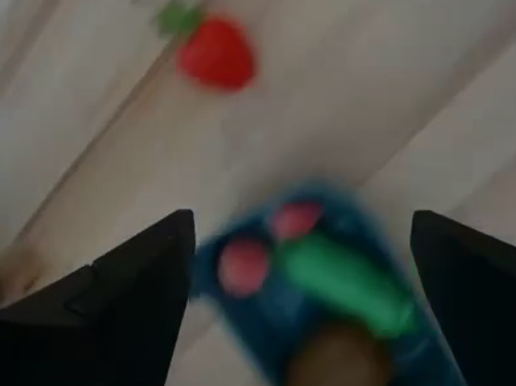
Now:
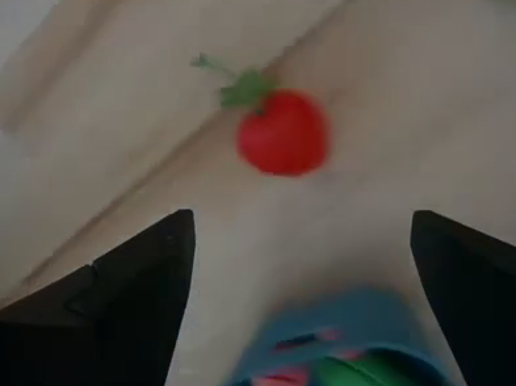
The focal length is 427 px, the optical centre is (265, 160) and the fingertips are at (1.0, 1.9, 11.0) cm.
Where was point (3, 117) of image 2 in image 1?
out of view
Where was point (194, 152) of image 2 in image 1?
[152, 86]
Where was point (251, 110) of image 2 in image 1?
[190, 40]
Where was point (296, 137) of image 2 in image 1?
[229, 60]
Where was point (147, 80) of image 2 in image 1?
[104, 28]
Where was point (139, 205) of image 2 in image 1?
[114, 141]
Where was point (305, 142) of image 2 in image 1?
[237, 64]
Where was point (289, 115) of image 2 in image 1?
[221, 42]
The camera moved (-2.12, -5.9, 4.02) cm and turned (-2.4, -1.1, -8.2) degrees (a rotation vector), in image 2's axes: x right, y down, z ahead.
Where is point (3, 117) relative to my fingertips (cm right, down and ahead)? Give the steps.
Match in image 1: out of view, so can't triangulate
Depth by eye ≈ 23.0 cm
Right of the camera ≈ -14.3 cm
Down from the camera ≈ -2.3 cm
Offset = (right, down, depth) - fingertips = (-14.3, -2.3, 23.0) - (1.0, 1.9, 11.0) = (-15.3, -4.2, 12.0) cm
Between the fingers? no
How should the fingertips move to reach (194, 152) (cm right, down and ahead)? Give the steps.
Match in image 1: (152, 86)
Lens distortion: small
Without the rotation = (152, 86) rotated by (2.4, 1.1, 8.2) degrees = (173, 53)
Parallax in y = 53 - 152 = -99 px
Pixels from centre = 53 - 160 = -107 px
Depth = (focal length * move down - pixels from centre * move ahead) / parallax = (427 * (-5.9) - (-107) * 4.02) / (-99) = (-2519.3 - (-430.14)) / (-99) = -2089.16 / (-99) = 21.1 cm
Right of the camera = (x - centre x) * depth / focal length = (194 - 265) * 21.1 / 427 = -3.5 cm
Down from the camera = (y - centre y) * depth / focal length = (152 - 160) * 21.1 / 427 = -0.4 cm
Offset = (right, down, depth) - fingertips = (-3.5, -0.4, 21.1) - (1.0, 1.9, 11.0) = (-4.5, -2.3, 10.1) cm
Between the fingers? no
